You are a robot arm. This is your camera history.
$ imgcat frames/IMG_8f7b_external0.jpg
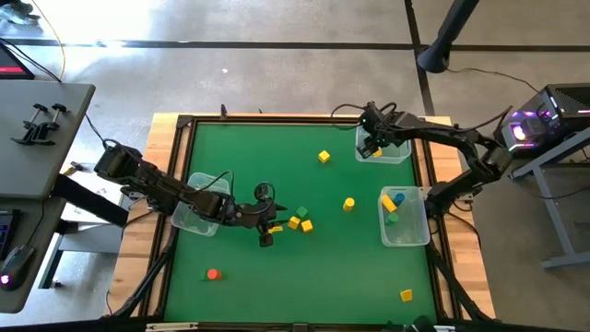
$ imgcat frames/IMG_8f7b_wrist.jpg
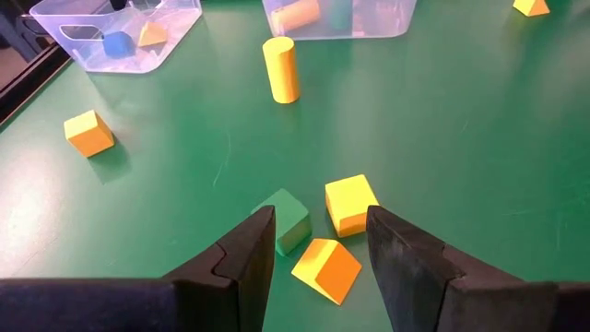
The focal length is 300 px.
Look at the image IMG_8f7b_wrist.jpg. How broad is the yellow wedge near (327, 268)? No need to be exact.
Approximately 0.04 meters.

